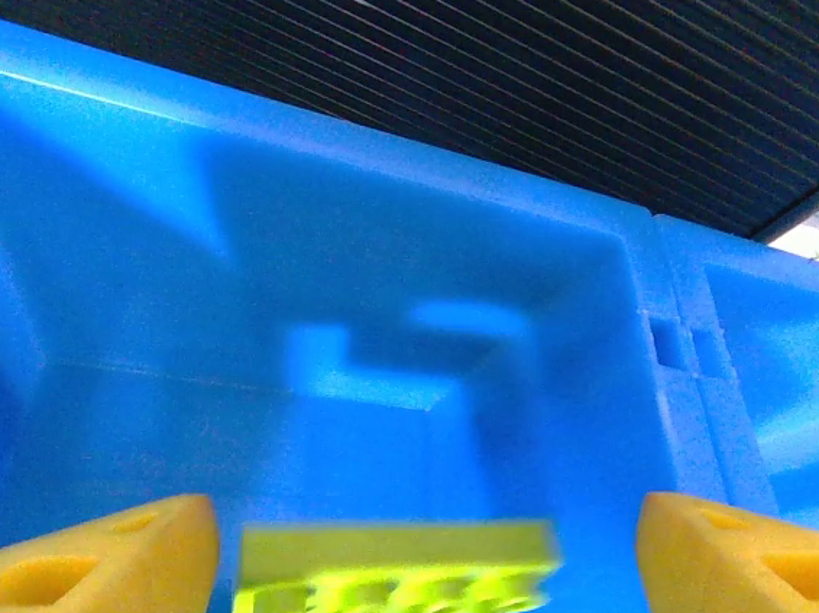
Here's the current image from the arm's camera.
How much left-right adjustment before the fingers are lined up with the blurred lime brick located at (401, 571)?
Left: 0.4 centimeters.

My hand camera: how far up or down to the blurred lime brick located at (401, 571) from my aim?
Down: 0.5 centimeters.

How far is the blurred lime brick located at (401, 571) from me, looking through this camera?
Approx. 9.1 centimeters.

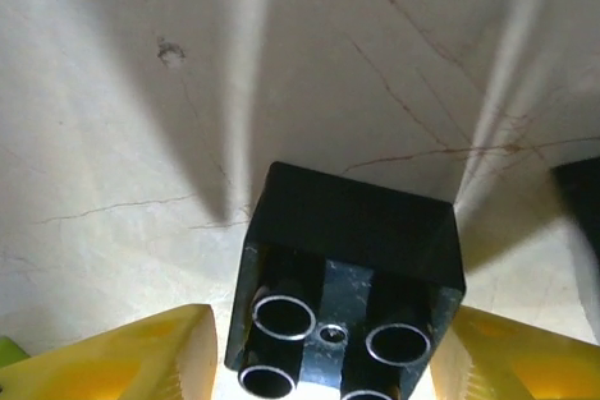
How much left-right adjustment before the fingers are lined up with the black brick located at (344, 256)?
Right: 0.3 centimeters.

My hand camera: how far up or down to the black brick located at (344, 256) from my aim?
Up: 2.7 centimeters.

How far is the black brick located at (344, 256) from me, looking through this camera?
Approx. 7.1 centimeters.

